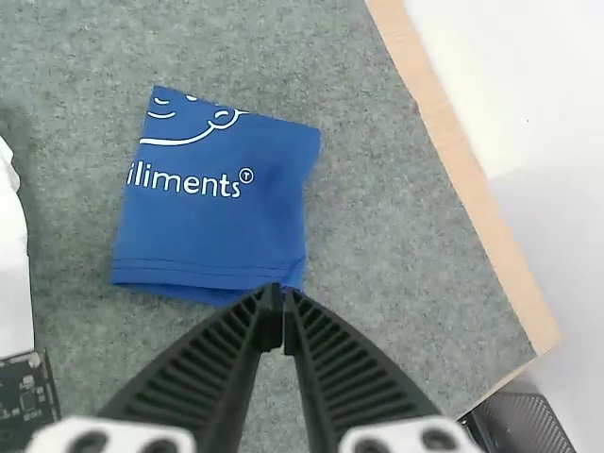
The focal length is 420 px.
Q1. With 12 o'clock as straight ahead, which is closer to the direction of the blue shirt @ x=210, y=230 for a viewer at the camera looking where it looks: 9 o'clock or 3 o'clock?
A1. 9 o'clock

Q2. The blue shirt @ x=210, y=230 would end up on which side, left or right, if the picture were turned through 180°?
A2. right

